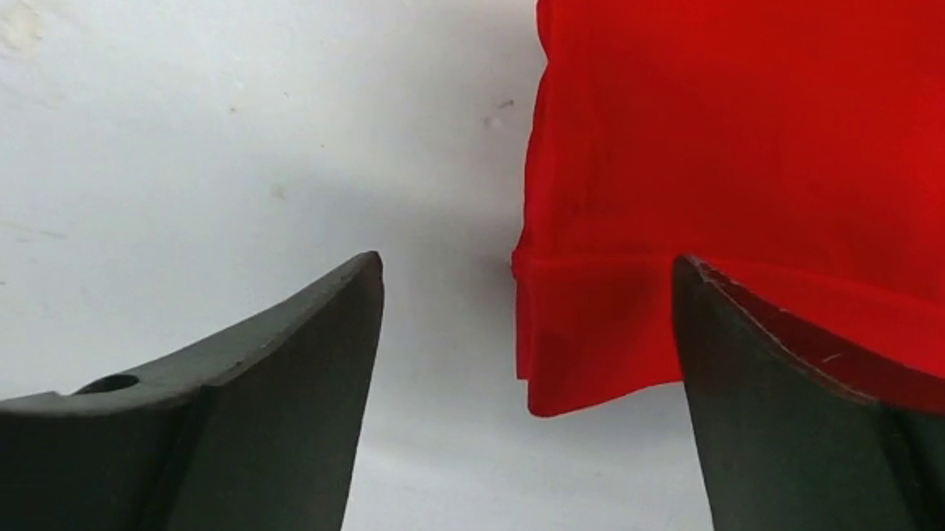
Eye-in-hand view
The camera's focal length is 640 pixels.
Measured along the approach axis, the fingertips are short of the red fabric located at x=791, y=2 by 2.4 inches.
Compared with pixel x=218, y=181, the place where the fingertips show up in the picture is lower.
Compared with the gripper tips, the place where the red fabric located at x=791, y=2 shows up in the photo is higher.
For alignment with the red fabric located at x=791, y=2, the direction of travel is right.
